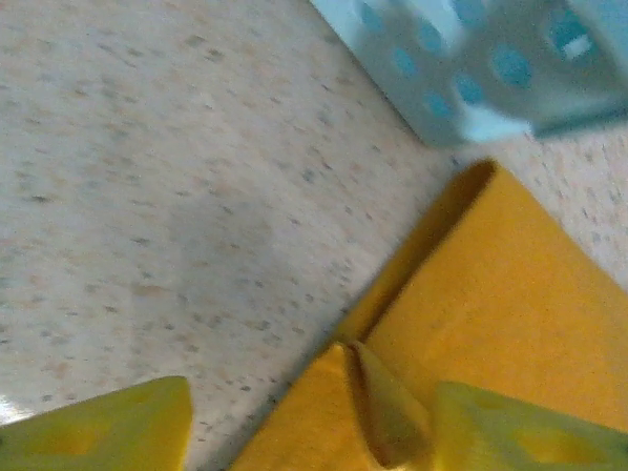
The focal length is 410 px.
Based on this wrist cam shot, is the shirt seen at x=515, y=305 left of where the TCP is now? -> No.
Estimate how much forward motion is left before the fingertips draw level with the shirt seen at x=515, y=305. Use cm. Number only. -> 5.3
